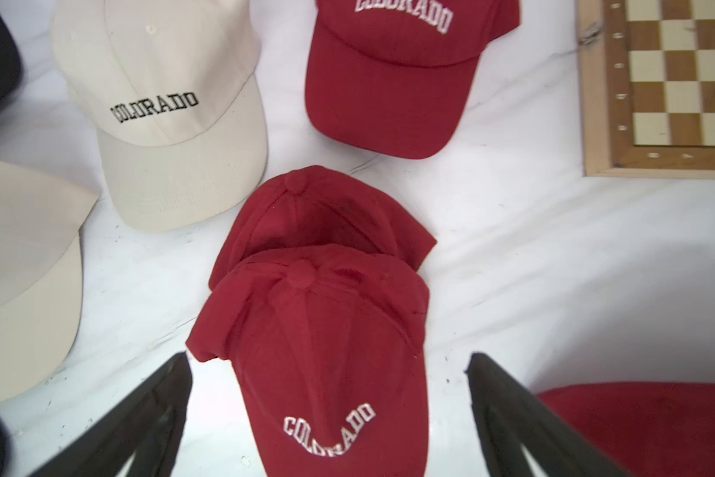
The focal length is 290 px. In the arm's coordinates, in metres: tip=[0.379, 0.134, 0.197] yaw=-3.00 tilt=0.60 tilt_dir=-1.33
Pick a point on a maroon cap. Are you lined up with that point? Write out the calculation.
Maroon cap: at (313, 316)
Going straight down, the gripper lands at: (338, 319)
Error right in the picture ≈ -0.014 m
Error up in the picture ≈ 0.003 m
Picture right, in the arm's axes = (cos(yaw), sin(yaw)) = (cos(-3.00), sin(-3.00)) = (-0.990, -0.141)
Picture up, in the arm's axes = (-sin(yaw), cos(yaw)) = (0.141, -0.990)
Move = error right · picture right + error up · picture up = -0.014 · (-0.990, -0.141) + 0.003 · (0.141, -0.990) = (0.014, -0.001) m
New position = tip + move = (0.379, 0.134) + (0.014, -0.001) = (0.393, 0.133) m
Length of the move = √(0.014² + (-0.001)²) = 0.014 m
Lined up (within 0.02 m)? 0.014 < 0.02, so yes
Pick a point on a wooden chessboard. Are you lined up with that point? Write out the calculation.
Wooden chessboard: at (663, 14)
Going straight down, the gripper lands at: (338, 319)
Error right in the picture ≈ 0.278 m
Error up in the picture ≈ 0.228 m
Picture right, in the arm's axes = (cos(yaw), sin(yaw)) = (cos(-3.00), sin(-3.00)) = (-0.990, -0.141)
Picture up, in the arm's axes = (-sin(yaw), cos(yaw)) = (0.141, -0.990)
Move = error right · picture right + error up · picture up = 0.278 · (-0.990, -0.141) + 0.228 · (0.141, -0.990) = (-0.243, -0.265) m
New position = tip + move = (0.379, 0.134) + (-0.243, -0.265) = (0.136, -0.131) m
Length of the move = √((-0.243)² + (-0.265)²) = 0.360 m
Lined up (within 0.02 m)? 0.360 ≥ 0.02, so no
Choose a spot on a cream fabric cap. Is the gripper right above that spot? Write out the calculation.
Cream fabric cap: at (155, 45)
Going straight down, the gripper lands at: (338, 319)
Error right in the picture ≈ -0.140 m
Error up in the picture ≈ 0.180 m
Picture right, in the arm's axes = (cos(yaw), sin(yaw)) = (cos(-3.00), sin(-3.00)) = (-0.990, -0.141)
Picture up, in the arm's axes = (-sin(yaw), cos(yaw)) = (0.141, -0.990)
Move = error right · picture right + error up · picture up = -0.140 · (-0.990, -0.141) + 0.180 · (0.141, -0.990) = (0.164, -0.158) m
New position = tip + move = (0.379, 0.134) + (0.164, -0.158) = (0.543, -0.024) m
Length of the move = √(0.164² + (-0.158)²) = 0.228 m
Lined up (within 0.02 m)? 0.228 ≥ 0.02, so no
